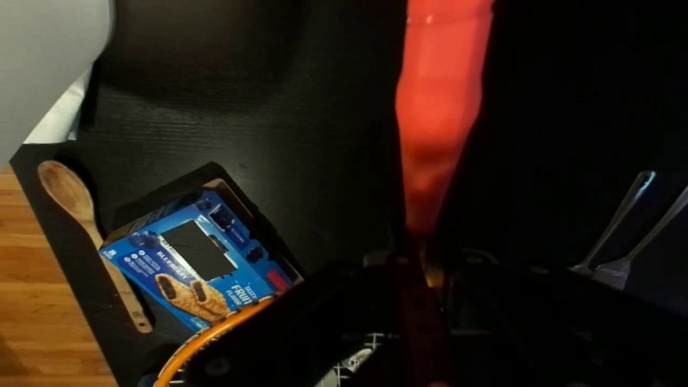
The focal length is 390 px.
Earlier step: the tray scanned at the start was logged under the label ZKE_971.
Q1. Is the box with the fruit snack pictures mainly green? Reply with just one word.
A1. No

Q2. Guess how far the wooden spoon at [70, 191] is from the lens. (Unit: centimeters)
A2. Around 45.6 cm.

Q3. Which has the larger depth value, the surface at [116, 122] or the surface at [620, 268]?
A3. The surface at [620, 268].

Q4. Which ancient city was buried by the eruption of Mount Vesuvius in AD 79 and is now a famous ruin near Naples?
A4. Pompeii was buried by the eruption of Mount Vesuvius in AD 79.

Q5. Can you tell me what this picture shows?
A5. A dark tabletop holds a wooden spoon, a blue box of blueberry snack bars, an orange-rimmed basket or bowl and some metal utensils, with a bright red object and dark gripper parts in front.

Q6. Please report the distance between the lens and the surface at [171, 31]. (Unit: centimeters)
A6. Looks like 37.4 cm.

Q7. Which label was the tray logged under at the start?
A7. The tray was logged under the label ZKE_971.

